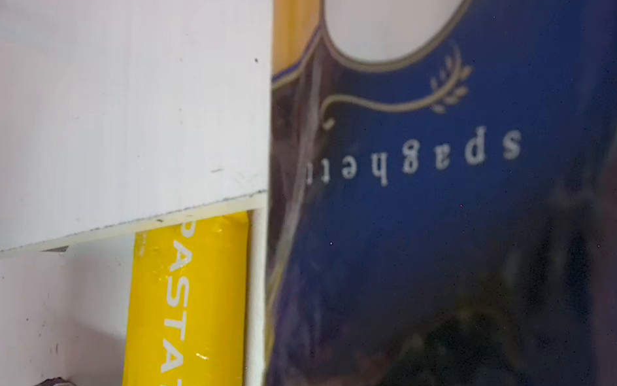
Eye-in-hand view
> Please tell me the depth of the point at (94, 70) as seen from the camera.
I'd say 8.7 inches.
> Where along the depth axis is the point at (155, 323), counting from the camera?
That's 9.1 inches.
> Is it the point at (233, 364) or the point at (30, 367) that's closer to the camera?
The point at (233, 364) is nearer.
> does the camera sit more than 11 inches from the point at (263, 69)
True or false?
False
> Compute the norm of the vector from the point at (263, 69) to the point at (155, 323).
5.9 inches or so.
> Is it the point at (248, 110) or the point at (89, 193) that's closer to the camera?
That's the point at (248, 110).
